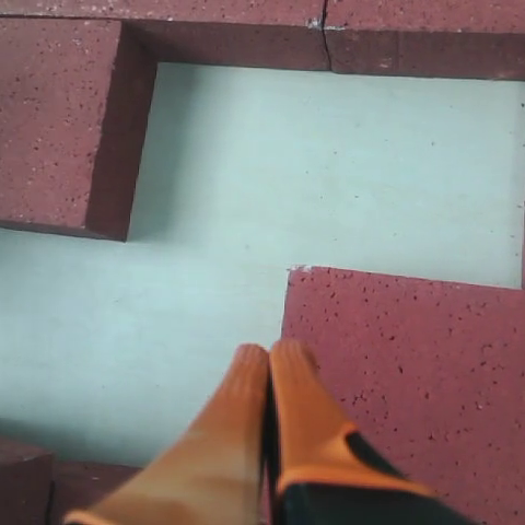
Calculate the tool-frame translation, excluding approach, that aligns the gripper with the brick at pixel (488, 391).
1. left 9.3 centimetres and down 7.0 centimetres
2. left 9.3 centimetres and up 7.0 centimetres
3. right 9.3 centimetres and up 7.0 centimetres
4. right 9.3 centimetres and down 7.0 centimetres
4. right 9.3 centimetres and down 7.0 centimetres

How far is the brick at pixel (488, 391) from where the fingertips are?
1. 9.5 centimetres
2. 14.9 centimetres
2. 14.9 centimetres

